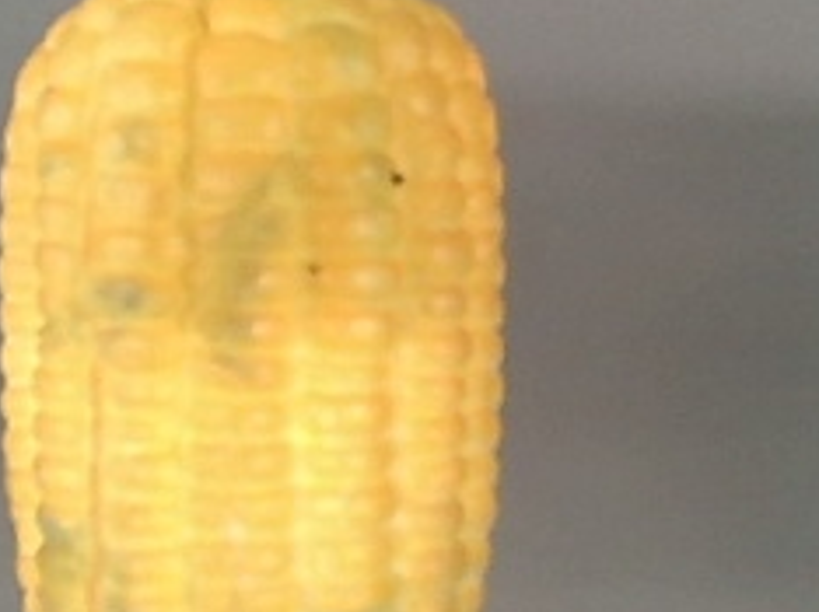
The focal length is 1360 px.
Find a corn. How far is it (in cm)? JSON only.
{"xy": [253, 218], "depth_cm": 11.3}
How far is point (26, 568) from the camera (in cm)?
12.5
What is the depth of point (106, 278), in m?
0.115
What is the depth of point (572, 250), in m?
0.478
